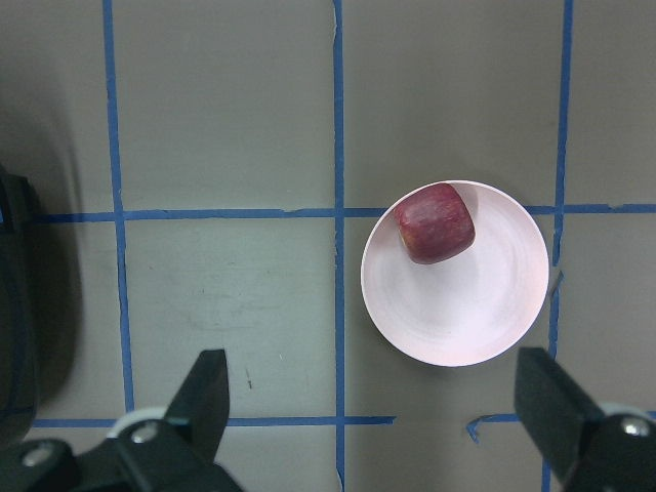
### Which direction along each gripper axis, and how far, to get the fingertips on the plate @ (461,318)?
Right: 118mm, down: 118mm, forward: 356mm.

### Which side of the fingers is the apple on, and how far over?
Right: 74mm.

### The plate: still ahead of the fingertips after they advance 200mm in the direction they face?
Yes.

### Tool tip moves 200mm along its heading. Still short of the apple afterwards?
Yes.

